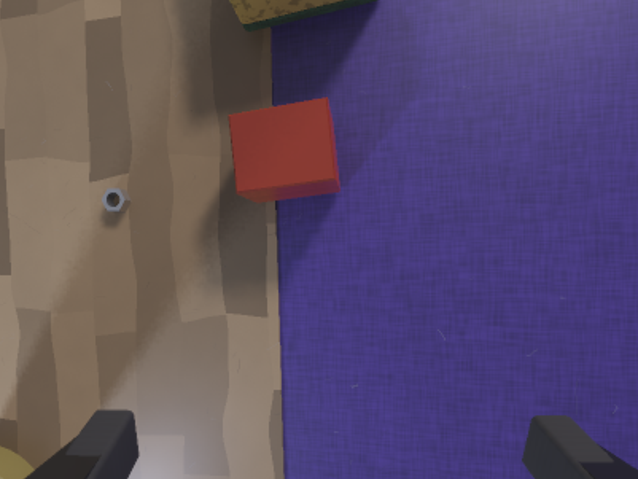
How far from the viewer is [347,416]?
202 mm

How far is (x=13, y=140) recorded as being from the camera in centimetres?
22.5

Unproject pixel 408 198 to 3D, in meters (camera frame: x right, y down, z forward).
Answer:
(0.045, -0.021, 0.201)

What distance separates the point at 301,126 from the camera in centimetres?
16.9

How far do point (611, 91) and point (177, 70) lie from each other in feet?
0.72

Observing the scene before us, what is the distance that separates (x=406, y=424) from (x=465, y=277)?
8.2cm

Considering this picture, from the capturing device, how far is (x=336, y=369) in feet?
0.67

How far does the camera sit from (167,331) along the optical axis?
0.694 feet

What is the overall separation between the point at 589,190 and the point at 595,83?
0.05 metres

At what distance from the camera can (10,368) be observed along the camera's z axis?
222mm

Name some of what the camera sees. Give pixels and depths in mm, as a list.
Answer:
- nut [112, 196]: 214 mm
- block [285, 151]: 169 mm

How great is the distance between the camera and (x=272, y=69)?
211 mm

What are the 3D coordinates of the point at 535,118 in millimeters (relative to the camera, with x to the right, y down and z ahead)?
(104, -58, 196)

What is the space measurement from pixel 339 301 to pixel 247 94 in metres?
0.12

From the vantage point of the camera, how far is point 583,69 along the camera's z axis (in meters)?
0.20
